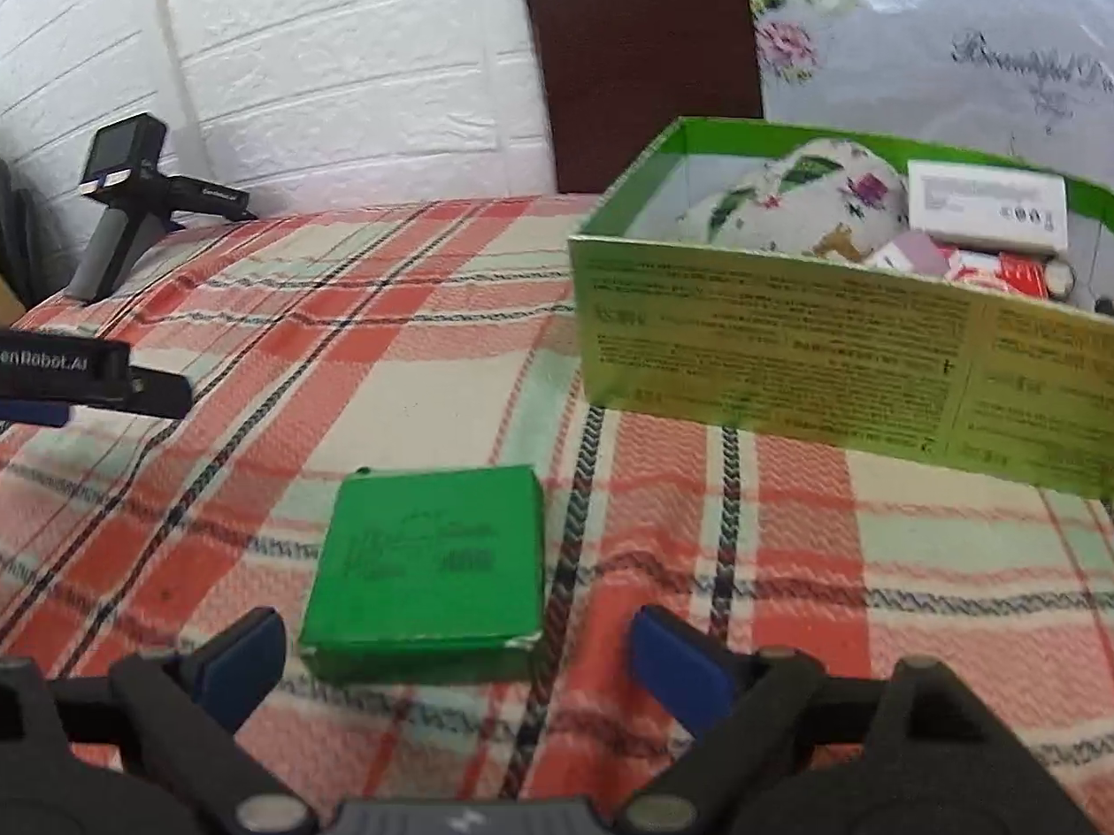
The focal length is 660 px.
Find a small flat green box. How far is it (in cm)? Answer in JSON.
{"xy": [426, 563], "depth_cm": 16.7}
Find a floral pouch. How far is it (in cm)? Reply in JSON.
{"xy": [802, 200], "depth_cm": 22.8}
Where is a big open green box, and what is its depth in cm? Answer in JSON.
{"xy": [847, 350], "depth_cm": 17.9}
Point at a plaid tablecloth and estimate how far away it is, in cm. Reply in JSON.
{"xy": [272, 403], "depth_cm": 29.3}
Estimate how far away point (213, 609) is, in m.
0.195
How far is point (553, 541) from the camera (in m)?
0.191
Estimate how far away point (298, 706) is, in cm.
16.0
